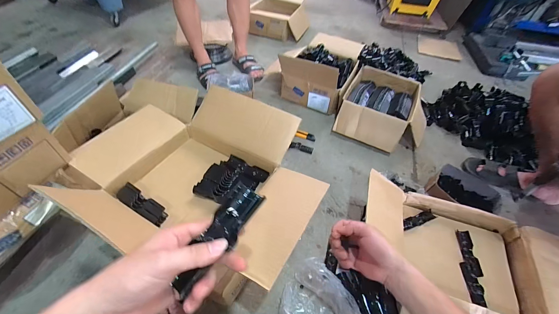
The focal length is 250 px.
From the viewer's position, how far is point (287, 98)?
4.166 ft

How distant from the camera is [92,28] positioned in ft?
5.38

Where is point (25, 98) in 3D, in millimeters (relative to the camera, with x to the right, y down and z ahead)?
(-463, -107, 460)

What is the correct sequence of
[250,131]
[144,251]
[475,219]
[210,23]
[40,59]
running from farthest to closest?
[210,23] → [40,59] → [475,219] → [250,131] → [144,251]

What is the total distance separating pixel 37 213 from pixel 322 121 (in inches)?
39.15

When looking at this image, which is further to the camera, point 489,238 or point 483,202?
point 483,202

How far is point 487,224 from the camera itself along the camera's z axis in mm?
768

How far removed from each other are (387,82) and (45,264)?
1492 millimetres

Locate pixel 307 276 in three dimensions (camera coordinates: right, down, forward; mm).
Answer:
(78, 338, 710)

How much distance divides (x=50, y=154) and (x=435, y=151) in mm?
1326

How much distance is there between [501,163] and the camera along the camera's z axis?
3.509ft

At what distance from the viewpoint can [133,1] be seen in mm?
1702

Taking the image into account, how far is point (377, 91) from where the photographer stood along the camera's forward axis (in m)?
1.25

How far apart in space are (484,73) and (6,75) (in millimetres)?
2255

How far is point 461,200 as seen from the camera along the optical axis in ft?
3.13

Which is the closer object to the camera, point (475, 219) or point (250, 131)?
point (250, 131)

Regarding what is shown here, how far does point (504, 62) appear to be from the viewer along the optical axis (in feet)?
5.35

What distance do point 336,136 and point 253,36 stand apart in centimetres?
102.7

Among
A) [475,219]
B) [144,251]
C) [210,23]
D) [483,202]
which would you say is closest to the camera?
[144,251]

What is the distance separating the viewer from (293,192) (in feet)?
1.85

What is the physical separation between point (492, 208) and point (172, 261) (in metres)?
1.06

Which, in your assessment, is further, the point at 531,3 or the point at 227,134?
the point at 531,3

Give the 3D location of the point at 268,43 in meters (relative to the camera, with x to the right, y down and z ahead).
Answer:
(-0.072, -0.743, 1.645)
